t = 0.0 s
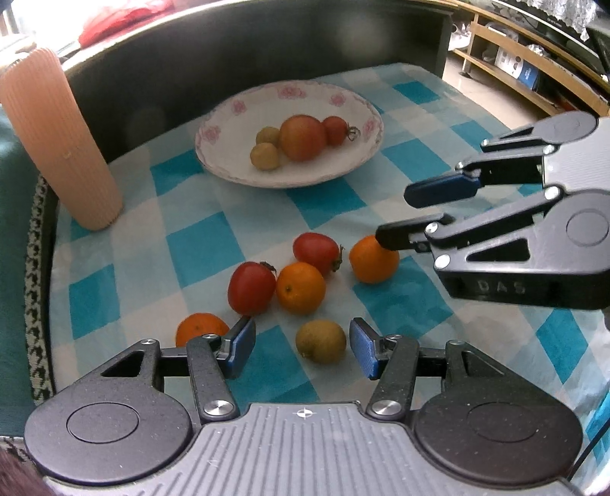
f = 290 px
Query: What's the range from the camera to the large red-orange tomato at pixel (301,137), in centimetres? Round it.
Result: 23
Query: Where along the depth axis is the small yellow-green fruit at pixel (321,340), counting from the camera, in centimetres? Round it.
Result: 16
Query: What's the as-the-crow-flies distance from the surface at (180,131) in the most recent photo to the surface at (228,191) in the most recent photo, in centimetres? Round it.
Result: 14
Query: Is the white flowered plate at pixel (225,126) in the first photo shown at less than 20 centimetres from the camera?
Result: no
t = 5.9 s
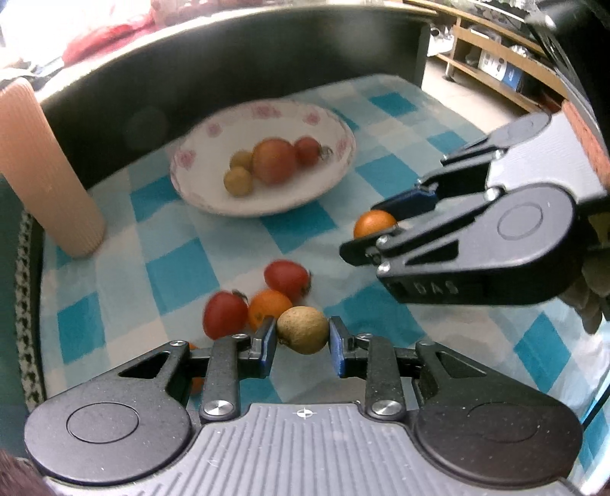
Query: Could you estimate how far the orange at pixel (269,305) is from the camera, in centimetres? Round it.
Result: 18
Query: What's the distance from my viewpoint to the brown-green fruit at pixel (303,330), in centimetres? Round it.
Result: 14
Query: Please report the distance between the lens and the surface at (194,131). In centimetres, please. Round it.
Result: 28
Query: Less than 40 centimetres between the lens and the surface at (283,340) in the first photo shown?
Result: yes
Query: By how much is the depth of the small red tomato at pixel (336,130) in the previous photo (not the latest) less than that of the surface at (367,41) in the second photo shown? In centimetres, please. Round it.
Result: 7
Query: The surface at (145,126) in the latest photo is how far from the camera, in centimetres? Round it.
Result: 27
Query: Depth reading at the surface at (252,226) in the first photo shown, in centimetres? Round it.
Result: 23
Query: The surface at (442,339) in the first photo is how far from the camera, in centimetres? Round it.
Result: 17
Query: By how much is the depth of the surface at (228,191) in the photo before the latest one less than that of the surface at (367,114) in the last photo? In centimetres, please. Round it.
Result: 9
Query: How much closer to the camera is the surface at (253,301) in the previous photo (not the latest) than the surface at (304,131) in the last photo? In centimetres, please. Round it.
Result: 12
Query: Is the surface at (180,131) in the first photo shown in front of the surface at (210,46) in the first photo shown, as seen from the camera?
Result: no
